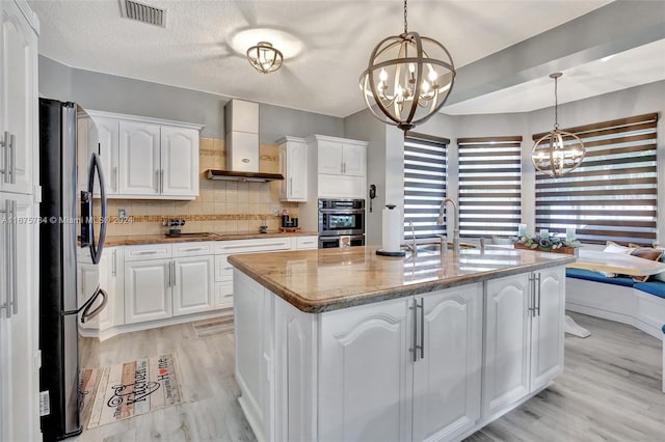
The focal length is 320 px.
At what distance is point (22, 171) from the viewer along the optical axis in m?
1.28

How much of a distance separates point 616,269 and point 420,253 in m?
1.84

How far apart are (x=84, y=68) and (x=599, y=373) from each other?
17.9 feet

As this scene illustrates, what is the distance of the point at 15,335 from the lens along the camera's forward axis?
1240 mm

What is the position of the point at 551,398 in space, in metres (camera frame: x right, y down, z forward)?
(1.42, 1.15, 2.06)

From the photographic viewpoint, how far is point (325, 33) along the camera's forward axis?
8.79 feet

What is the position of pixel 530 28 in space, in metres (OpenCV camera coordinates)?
(1.60, -1.56, 2.57)

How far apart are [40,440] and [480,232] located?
5.56 m

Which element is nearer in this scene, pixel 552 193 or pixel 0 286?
pixel 0 286

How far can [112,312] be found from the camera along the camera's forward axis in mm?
3045

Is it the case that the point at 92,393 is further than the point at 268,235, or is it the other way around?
the point at 268,235

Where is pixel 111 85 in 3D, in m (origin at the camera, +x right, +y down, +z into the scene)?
(-2.43, -1.49, 3.49)

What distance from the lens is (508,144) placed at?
5.27 metres

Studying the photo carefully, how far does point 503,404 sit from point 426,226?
350 cm

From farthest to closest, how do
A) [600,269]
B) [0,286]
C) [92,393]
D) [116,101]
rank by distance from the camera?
[116,101] > [600,269] > [92,393] > [0,286]

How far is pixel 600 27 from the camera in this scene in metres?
2.31

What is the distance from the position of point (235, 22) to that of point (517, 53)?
243cm

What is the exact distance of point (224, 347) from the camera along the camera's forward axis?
284cm

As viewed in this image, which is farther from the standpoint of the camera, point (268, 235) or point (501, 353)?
point (268, 235)

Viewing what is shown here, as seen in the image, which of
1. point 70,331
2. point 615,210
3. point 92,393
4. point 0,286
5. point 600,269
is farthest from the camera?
point 615,210

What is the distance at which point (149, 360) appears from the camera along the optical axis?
259cm

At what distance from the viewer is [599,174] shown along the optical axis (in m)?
4.44

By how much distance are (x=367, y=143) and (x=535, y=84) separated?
2223 mm
